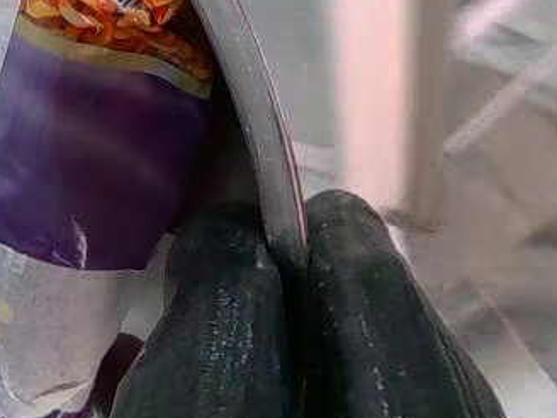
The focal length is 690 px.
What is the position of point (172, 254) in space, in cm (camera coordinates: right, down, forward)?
(-1.5, 0.6, 9.3)

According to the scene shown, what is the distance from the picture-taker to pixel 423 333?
0.07 metres

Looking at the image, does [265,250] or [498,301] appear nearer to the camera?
[265,250]

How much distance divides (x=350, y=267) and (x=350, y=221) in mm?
13

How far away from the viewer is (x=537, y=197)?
99.5 centimetres

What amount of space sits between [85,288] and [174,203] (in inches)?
0.73

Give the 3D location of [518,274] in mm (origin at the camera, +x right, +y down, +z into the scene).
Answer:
(310, 85, 927)

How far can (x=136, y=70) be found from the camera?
3.53 inches

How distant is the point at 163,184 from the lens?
100 mm

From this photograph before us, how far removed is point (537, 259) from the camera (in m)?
0.94

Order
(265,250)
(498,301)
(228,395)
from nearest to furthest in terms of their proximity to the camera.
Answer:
(228,395) → (265,250) → (498,301)

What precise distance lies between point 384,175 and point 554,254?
0.45 metres

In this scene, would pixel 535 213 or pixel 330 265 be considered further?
pixel 535 213

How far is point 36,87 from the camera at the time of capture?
8.9cm

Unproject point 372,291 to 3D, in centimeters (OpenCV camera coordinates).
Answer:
(0.9, 0.8, 7.1)

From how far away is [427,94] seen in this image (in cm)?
54.4

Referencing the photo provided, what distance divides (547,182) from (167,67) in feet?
3.28

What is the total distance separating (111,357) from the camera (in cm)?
11.7

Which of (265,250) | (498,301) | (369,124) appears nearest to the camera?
(265,250)

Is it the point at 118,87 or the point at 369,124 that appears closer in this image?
the point at 118,87

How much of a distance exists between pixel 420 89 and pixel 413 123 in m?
0.04

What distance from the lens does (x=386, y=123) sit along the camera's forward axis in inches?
21.17

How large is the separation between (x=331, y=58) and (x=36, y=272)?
1.253 ft
